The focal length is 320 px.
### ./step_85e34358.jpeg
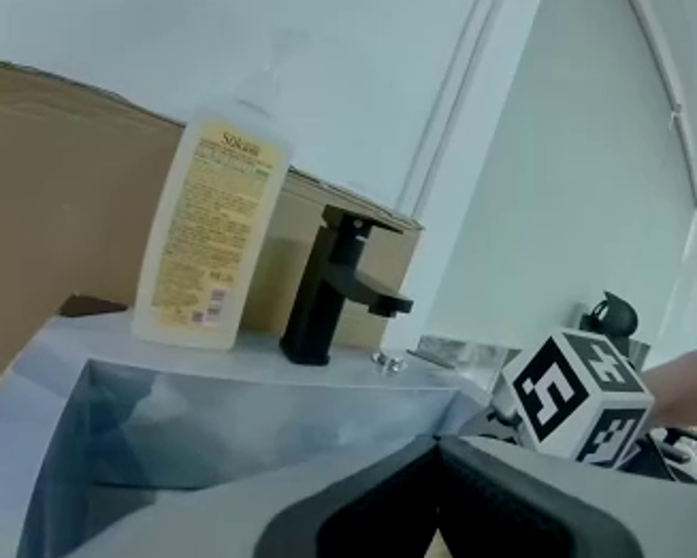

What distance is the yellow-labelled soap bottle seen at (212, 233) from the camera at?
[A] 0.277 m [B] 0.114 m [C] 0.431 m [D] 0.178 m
A
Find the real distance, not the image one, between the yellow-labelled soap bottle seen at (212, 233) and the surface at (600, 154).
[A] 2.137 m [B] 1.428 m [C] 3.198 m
B
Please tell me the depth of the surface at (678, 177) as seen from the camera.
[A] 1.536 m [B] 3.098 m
A
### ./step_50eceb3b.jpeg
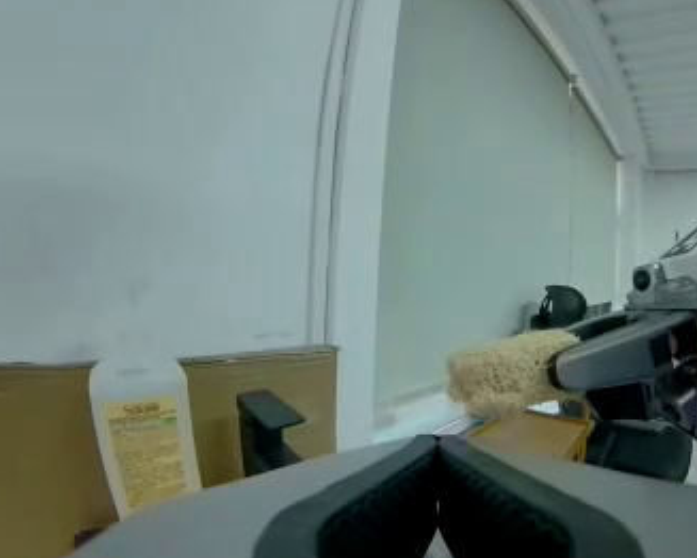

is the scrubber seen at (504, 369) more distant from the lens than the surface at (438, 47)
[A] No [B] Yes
A
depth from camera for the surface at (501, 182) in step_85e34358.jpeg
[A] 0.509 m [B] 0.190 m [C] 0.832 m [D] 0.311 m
C
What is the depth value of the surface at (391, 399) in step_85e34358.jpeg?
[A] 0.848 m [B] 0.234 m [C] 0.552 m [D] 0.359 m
D
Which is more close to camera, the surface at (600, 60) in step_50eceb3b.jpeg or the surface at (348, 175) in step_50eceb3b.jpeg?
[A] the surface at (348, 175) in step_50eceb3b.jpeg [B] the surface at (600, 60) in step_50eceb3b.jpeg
A
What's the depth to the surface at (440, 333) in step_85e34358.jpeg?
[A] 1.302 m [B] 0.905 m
B
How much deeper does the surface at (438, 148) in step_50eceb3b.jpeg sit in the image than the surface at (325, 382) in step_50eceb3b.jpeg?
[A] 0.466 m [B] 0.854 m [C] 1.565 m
A
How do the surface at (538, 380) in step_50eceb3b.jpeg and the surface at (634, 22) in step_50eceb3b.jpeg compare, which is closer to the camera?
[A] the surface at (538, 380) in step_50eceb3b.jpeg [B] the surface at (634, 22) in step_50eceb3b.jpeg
A
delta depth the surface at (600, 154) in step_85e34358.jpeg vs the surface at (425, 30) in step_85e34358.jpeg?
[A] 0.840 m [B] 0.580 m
B
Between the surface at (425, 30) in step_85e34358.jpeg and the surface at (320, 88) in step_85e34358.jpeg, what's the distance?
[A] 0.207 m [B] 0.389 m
A
